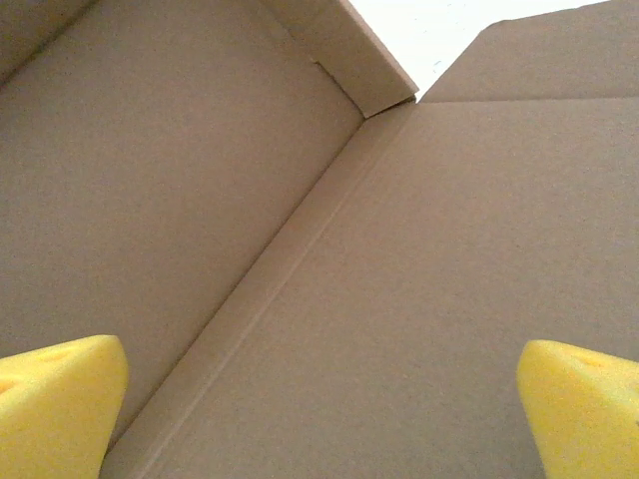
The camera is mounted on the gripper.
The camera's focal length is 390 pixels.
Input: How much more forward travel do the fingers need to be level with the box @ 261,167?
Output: 16.3 centimetres.
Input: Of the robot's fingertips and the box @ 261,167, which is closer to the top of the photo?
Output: The box @ 261,167 is closer to the top edge than the robot's fingertips.
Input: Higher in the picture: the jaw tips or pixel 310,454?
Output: In the picture, the jaw tips appear higher than pixel 310,454.
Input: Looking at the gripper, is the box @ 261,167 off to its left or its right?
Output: Should be left.
